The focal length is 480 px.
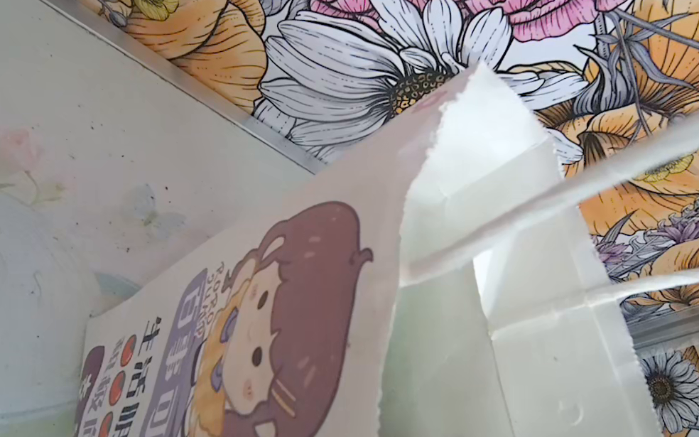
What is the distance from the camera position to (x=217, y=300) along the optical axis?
0.179m

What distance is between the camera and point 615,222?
0.595 metres

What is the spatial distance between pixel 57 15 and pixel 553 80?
434 mm

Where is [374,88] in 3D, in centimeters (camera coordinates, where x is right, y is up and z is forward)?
(2.4, 11.9, 47.3)

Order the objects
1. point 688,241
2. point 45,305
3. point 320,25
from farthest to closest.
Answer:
1. point 688,241
2. point 320,25
3. point 45,305

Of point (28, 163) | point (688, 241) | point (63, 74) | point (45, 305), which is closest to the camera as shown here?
point (45, 305)

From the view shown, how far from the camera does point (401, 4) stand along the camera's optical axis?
40.9cm

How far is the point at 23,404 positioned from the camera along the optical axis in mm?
270

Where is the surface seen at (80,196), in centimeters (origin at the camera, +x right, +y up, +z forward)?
(-19.0, 1.4, 34.1)

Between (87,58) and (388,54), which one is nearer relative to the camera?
(87,58)

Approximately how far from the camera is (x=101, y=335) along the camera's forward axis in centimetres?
28.4

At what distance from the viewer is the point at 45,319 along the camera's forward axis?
0.295 meters

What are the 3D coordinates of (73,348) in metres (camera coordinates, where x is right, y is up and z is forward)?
(-0.172, -0.076, 0.298)

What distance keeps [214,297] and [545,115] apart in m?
0.408

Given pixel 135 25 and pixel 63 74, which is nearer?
pixel 63 74

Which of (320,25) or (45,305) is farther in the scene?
(320,25)

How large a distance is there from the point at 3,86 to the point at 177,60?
0.162 m

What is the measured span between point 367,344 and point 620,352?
0.437 feet

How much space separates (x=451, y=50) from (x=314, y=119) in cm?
15.6

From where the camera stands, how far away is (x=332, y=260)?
132mm

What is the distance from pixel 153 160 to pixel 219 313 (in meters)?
0.256

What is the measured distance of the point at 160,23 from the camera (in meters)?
0.444

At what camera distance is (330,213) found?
0.145 metres
